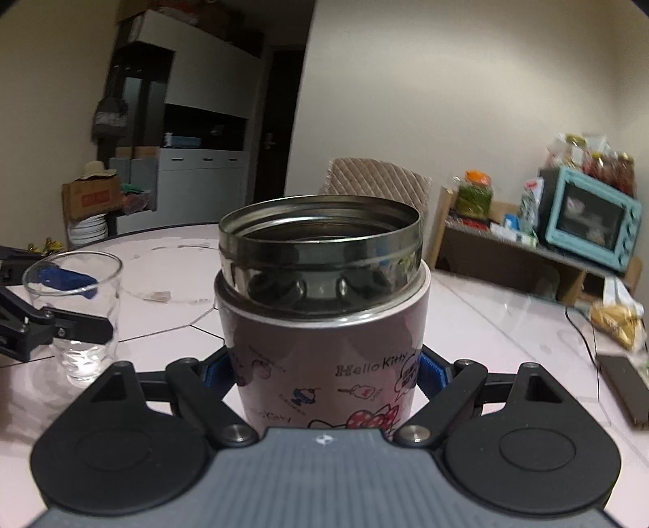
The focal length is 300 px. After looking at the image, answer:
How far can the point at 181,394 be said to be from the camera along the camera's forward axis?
2.99 inches

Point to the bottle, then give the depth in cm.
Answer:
(325,345), 7.4 cm

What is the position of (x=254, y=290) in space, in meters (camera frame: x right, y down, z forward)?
(-0.018, 0.004, 0.076)

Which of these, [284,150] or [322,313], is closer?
[322,313]

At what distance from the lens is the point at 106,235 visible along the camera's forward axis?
1706 mm

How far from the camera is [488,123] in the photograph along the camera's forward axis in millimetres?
1051

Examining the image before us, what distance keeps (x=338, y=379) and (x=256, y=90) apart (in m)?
3.407

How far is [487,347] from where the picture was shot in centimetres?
32.8

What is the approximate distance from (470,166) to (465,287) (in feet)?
2.851

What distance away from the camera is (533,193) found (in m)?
0.900

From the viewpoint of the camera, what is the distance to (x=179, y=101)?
1.913 m

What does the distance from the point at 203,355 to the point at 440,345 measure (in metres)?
0.252

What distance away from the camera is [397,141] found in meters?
1.217

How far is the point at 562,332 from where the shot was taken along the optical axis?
39.0cm

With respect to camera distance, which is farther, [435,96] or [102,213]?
[102,213]

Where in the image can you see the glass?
(81, 309)

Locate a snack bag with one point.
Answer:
[617, 321]

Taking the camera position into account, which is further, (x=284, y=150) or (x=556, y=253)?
(x=284, y=150)

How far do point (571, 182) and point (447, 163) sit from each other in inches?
21.67

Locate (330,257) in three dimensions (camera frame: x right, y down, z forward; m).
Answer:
(0.001, -0.004, 0.069)
